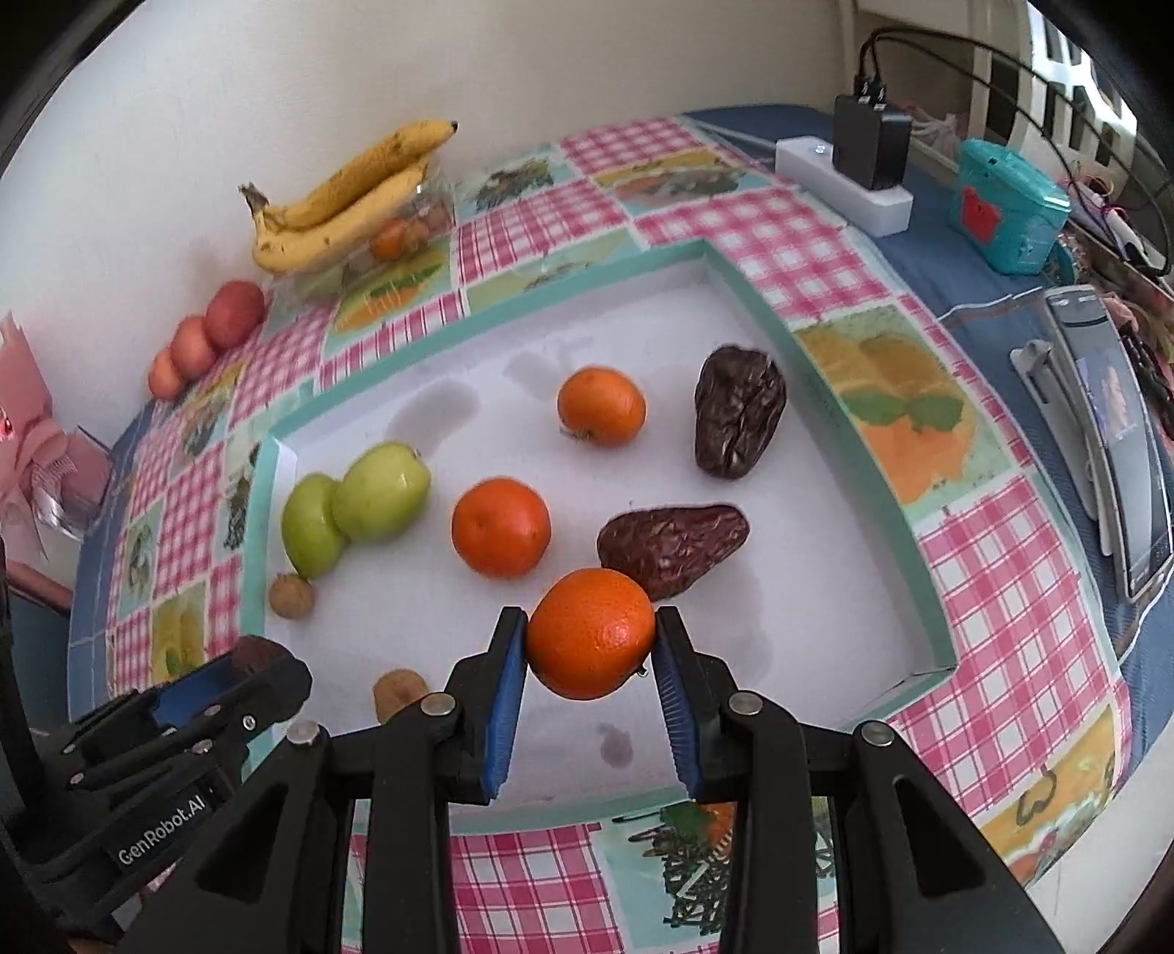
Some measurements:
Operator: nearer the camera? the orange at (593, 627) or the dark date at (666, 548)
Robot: The orange
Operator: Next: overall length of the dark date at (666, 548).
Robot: 2.0 inches
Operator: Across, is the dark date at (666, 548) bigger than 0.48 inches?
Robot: Yes
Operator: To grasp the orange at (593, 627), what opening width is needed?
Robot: 1.4 inches
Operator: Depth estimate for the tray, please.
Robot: 5.8 inches
